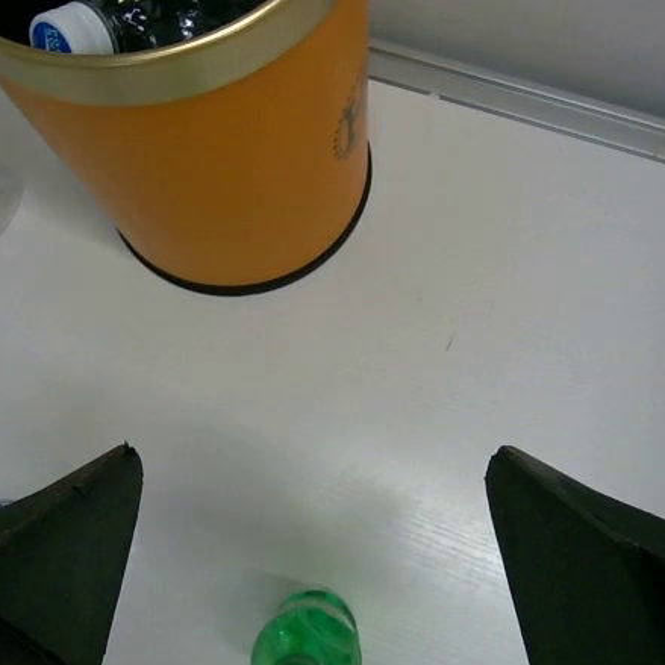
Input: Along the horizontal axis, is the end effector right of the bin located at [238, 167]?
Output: yes
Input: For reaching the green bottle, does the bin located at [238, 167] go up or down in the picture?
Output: down
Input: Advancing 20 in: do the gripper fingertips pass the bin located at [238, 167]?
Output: yes
